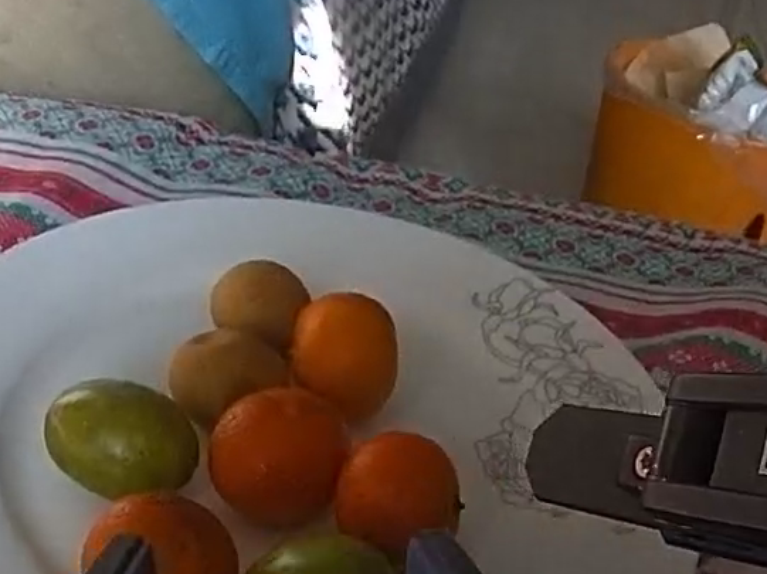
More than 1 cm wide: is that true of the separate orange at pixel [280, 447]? yes
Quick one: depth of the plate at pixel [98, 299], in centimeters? 30.0 cm
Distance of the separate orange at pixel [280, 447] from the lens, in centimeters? 23.6 cm
